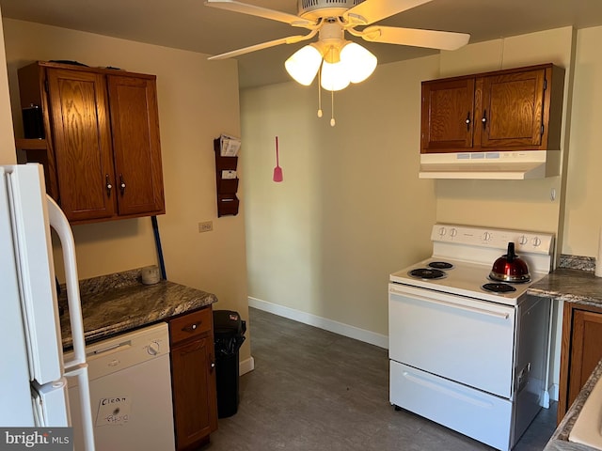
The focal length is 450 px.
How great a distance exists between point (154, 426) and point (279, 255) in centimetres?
265

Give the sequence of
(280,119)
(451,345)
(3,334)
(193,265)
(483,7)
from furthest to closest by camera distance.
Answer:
(280,119), (193,265), (451,345), (483,7), (3,334)

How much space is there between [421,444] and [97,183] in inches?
94.8

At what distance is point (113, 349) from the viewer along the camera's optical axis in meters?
2.16

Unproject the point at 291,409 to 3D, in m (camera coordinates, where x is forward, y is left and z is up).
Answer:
(3.12, 0.07, -1.28)

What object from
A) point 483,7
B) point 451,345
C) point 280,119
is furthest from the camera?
point 280,119

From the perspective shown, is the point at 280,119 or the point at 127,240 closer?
the point at 127,240

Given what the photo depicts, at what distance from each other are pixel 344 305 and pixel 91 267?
7.83 ft

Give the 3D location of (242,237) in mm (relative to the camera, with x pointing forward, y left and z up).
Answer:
(3529, 463, -93)

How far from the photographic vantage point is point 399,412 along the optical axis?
3.04 meters

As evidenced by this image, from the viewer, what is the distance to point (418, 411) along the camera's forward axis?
2.92 m

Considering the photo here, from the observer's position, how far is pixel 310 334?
14.4 ft

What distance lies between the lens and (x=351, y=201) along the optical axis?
4070 mm

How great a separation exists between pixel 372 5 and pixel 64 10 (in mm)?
1619

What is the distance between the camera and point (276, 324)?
4660mm

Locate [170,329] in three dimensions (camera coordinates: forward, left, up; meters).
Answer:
(2.39, 0.70, -0.56)

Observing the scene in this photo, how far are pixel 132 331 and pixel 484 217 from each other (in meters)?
2.40

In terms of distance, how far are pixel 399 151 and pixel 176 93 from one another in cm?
180

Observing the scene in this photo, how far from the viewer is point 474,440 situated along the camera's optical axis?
8.98 feet

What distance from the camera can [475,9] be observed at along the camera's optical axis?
2.25 metres

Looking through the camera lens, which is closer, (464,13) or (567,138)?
(464,13)

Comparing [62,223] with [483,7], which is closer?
[62,223]

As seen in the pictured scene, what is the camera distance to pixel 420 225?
3643 millimetres
